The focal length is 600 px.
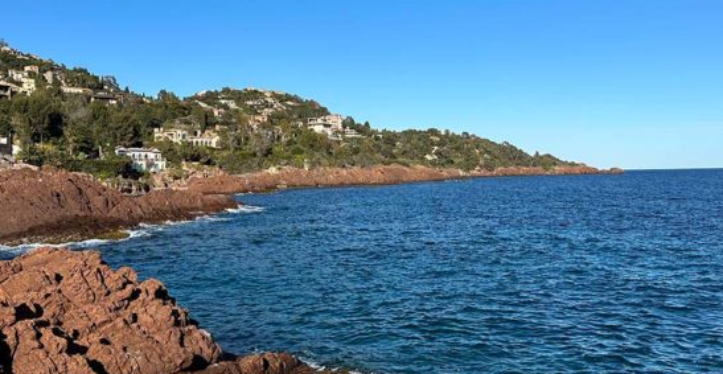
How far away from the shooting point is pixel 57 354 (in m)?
15.1

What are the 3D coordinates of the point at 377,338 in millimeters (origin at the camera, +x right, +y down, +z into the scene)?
(602, 5858, 23574)

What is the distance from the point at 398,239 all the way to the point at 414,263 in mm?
12502

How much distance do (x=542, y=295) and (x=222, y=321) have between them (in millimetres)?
15774

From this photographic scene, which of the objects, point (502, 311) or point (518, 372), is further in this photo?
point (502, 311)

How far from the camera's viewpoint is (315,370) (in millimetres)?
19666

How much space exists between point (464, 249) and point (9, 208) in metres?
43.7

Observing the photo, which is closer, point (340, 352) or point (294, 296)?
point (340, 352)

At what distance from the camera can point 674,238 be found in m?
50.8

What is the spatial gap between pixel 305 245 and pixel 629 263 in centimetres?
2416

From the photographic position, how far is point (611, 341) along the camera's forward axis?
2324 cm

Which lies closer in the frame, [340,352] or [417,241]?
[340,352]

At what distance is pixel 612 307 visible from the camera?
28.3 meters

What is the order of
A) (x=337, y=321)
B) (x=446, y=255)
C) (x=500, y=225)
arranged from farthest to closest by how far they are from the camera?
(x=500, y=225), (x=446, y=255), (x=337, y=321)

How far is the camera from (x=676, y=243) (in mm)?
47604

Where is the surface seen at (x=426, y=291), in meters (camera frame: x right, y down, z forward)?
(3.38, 5.46, 31.91)

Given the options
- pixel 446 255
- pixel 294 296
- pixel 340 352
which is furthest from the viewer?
pixel 446 255

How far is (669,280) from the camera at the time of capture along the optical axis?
33902 mm

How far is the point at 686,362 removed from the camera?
20.9 metres

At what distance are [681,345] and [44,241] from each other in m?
47.3

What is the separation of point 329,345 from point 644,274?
72.5 ft

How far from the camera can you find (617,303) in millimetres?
28962

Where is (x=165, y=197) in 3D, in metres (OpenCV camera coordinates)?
(-23.89, 1.28, 72.89)
